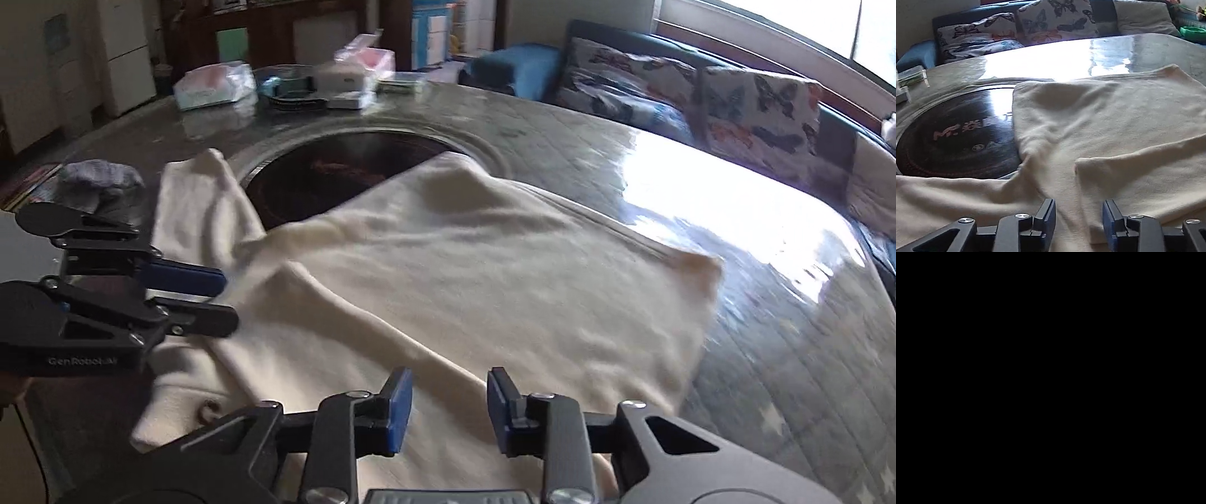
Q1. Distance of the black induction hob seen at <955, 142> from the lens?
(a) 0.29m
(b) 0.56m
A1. a

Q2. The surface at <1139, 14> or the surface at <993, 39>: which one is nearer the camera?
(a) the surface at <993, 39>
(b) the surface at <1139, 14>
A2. a

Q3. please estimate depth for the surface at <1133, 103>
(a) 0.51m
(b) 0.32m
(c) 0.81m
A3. b

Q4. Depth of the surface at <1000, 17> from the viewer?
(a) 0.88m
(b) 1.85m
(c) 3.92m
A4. b

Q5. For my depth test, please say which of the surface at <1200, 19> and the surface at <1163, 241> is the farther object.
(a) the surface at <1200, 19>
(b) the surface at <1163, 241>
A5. a

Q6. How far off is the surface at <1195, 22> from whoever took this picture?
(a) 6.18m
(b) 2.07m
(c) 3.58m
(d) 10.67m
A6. b

